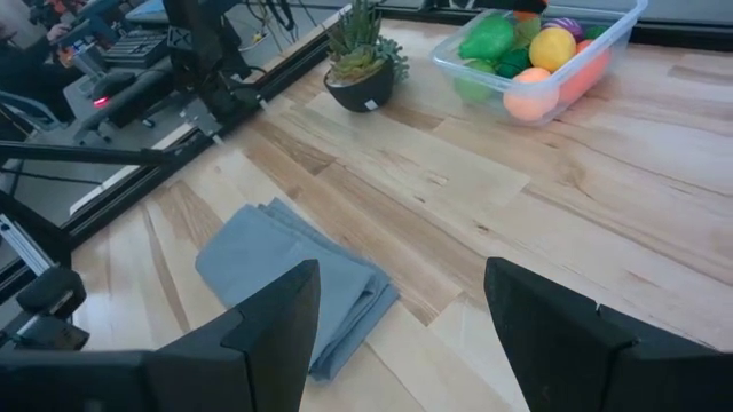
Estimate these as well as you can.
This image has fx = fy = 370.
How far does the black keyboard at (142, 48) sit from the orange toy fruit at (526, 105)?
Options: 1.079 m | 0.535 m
1.079 m
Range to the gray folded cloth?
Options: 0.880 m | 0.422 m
0.422 m
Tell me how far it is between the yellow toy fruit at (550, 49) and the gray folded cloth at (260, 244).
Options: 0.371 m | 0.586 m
0.371 m
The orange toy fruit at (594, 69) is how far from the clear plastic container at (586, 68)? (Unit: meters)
0.018 m
